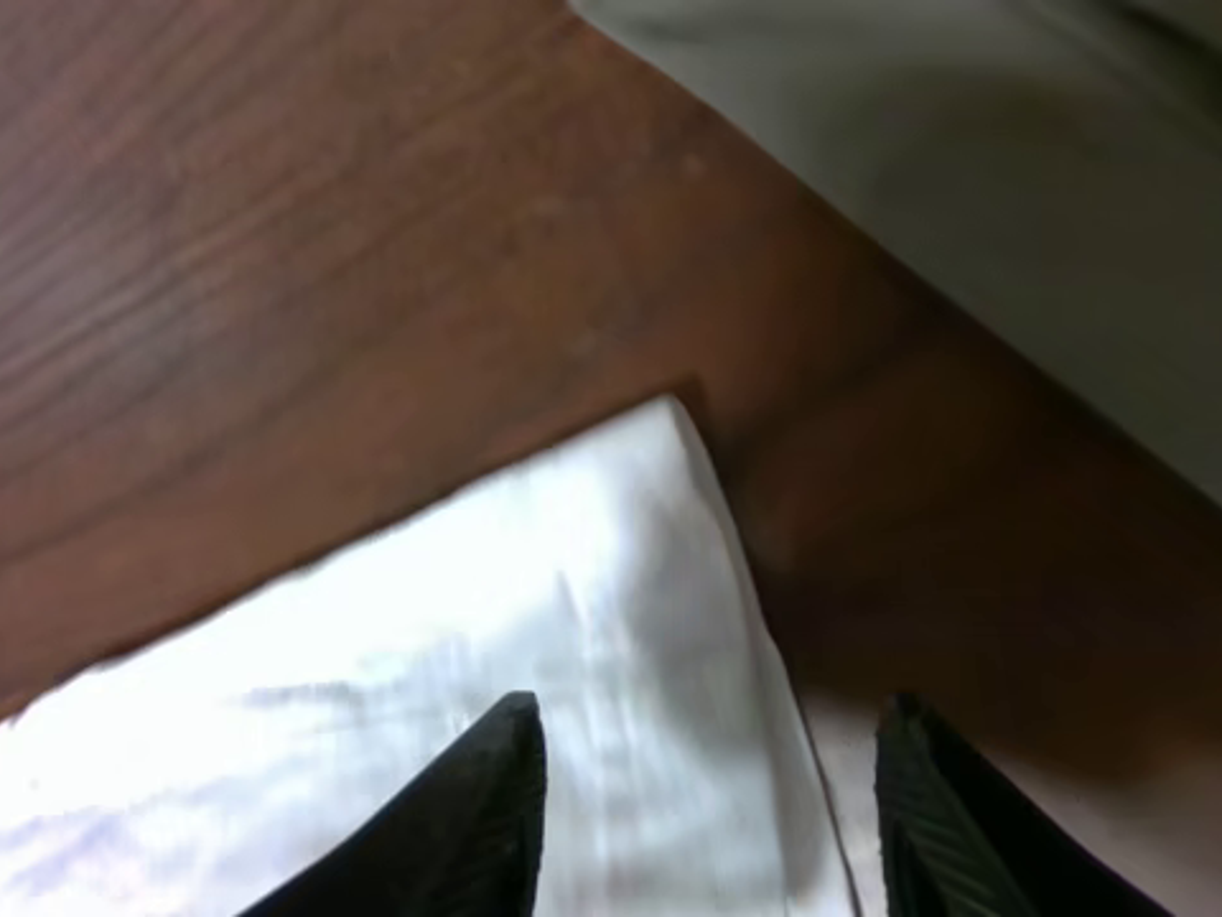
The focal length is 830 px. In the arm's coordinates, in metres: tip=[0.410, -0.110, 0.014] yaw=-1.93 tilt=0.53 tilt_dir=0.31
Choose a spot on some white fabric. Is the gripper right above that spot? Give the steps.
White fabric: at (146, 801)
Where the gripper would land: (762, 700)
Error right in the image: about -0.127 m
Error up in the image: about -0.036 m
Image right, in the arm's axes = (cos(yaw), sin(yaw)) = (cos(-1.93), sin(-1.93)) = (-0.352, -0.936)
Image up, in the arm's axes = (-sin(yaw), cos(yaw)) = (0.936, -0.352)
Move = error right * image right + error up * image up = -0.127 * (-0.352, -0.936) + (-0.036) * (0.936, -0.352) = (0.011, 0.132) m
Goal = tip + move = (0.410, -0.110) + (0.011, 0.132) = (0.421, 0.022) m
Length of the move = sqrt(0.011^2 + 0.132^2) = 0.132 m
Lined up (within 0.02 m)? 0.132 >= 0.02, so no
